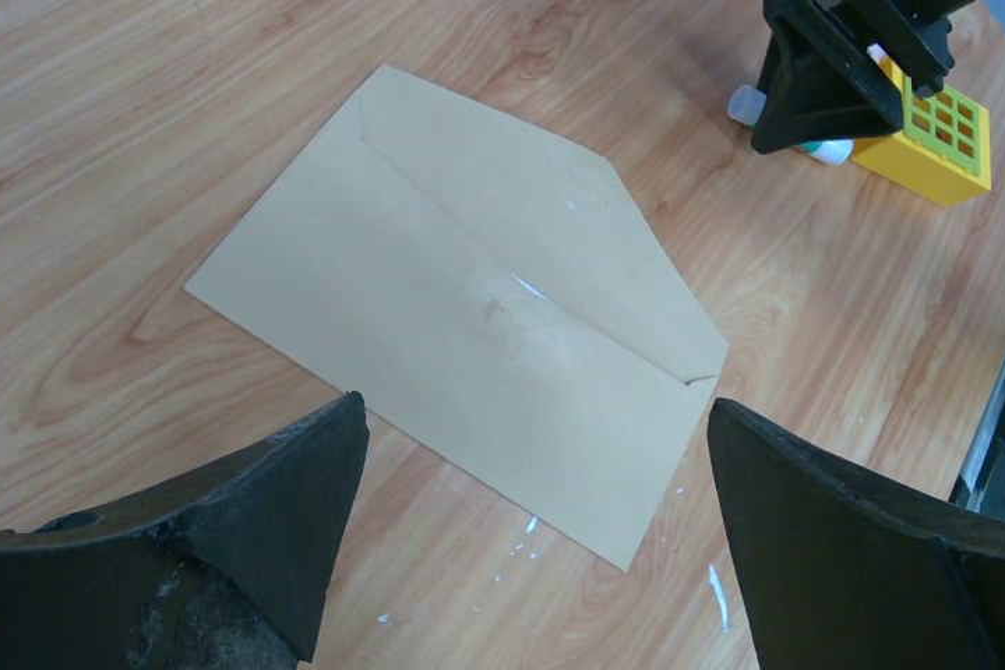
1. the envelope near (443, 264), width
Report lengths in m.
Approximately 0.220 meters.
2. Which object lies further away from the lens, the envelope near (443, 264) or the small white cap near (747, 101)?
The small white cap.
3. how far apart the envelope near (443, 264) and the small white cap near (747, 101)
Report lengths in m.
Approximately 0.208 meters.
